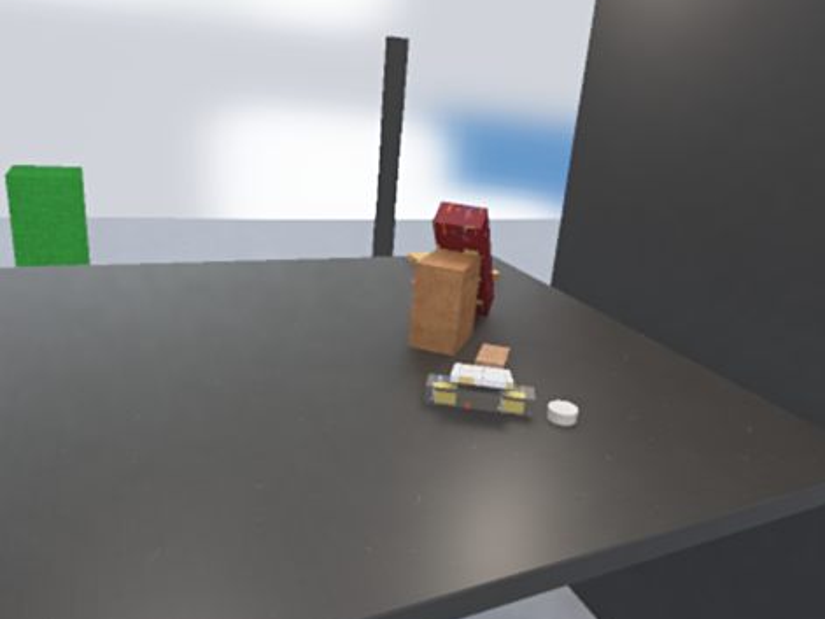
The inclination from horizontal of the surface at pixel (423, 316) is 90 deg.
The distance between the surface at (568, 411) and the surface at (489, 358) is 6.7 in.
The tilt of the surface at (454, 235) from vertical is 36 deg.
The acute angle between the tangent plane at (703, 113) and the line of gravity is 0 deg.
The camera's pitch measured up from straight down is 71 deg.
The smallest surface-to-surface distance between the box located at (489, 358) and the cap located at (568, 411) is 4.7 in.
